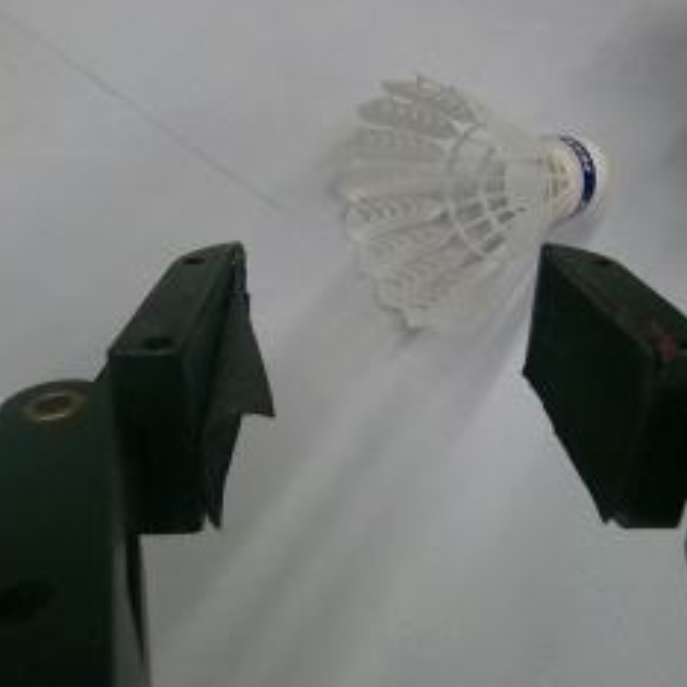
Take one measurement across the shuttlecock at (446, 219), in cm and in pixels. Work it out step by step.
True span ≈ 6.1 cm
Edges: (404, 318), (492, 113)
Span in pixels = sqrt((492 - 404)^2 + (318 - 113)^2) = 223 px
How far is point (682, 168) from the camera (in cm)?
22.9
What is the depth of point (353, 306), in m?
0.18
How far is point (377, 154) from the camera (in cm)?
18.6
